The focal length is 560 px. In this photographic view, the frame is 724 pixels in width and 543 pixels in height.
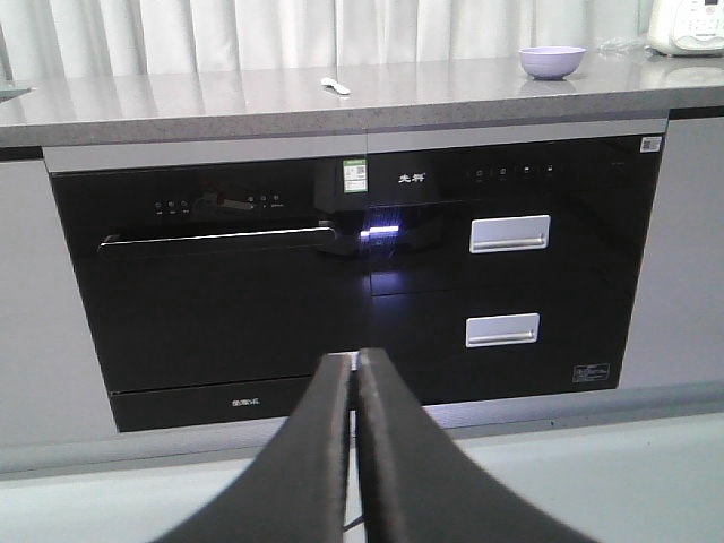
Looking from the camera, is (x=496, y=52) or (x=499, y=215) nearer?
(x=499, y=215)

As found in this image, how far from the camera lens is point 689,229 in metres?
1.182

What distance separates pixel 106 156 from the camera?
1014 mm

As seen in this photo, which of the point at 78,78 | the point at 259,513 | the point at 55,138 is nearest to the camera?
the point at 259,513

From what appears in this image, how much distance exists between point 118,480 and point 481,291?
935 mm

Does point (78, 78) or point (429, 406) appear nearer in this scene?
point (429, 406)

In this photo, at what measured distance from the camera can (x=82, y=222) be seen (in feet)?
3.460

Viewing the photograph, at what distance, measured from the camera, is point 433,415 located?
4.427ft

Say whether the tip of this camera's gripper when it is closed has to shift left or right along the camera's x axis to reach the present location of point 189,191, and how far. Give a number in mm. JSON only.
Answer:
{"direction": "left", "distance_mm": 299}

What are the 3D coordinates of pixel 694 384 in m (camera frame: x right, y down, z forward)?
(0.838, 0.330, 1.373)

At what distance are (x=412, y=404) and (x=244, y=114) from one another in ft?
3.170

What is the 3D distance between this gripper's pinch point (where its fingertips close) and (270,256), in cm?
101.1

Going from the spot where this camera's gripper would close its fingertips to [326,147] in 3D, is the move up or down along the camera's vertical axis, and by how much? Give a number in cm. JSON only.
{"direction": "up", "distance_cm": 21.8}

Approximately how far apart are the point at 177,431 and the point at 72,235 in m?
0.509

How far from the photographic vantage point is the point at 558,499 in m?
1.198

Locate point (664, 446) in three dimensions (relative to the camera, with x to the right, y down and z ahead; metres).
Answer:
(0.738, 0.463, 1.322)

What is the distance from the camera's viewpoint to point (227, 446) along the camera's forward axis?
134.1cm

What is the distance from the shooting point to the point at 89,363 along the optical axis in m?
1.180

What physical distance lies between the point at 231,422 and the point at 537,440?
731 millimetres

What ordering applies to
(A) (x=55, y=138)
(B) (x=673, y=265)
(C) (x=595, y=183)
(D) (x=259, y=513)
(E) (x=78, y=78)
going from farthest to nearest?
(E) (x=78, y=78) > (B) (x=673, y=265) > (C) (x=595, y=183) > (A) (x=55, y=138) > (D) (x=259, y=513)

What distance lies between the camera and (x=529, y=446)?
134.4 cm

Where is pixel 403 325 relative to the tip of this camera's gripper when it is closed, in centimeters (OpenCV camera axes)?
(11.9, 13.9, 110.6)

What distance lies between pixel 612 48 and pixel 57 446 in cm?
178.4

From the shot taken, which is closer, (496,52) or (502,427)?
(502,427)

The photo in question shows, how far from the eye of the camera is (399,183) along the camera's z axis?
108.9 centimetres

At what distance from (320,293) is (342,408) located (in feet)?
3.517

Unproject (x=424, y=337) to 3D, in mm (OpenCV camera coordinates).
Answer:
(169, 199, 1248)
